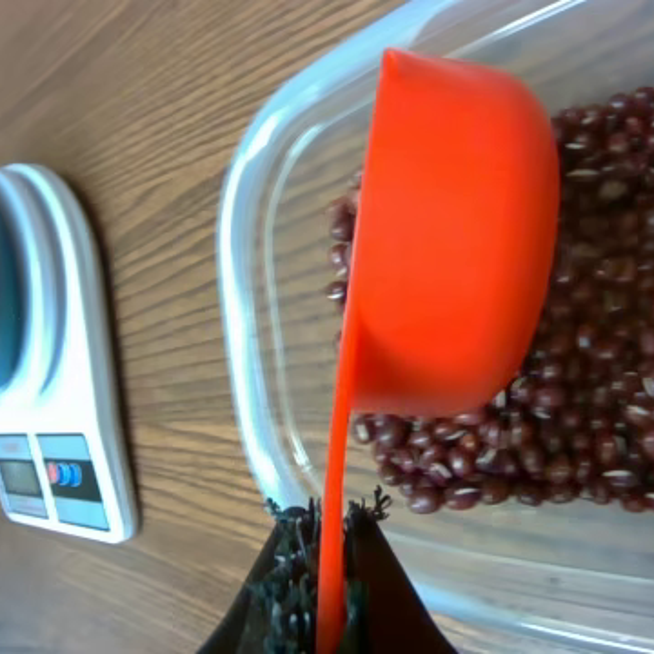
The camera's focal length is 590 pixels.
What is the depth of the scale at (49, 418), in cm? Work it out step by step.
Actual span ≈ 21.4 cm
Edge pixels: (15, 164), (68, 532)
Apparent span = sqrt((68 - 15)^2 + (532 - 164)^2) = 372 px
Depth = focal length * actual span / apparent span = 590 * 21.4 / 372 = 33.9 cm
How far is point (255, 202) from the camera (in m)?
0.143
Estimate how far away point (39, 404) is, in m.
0.336
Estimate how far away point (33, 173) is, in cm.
32.4
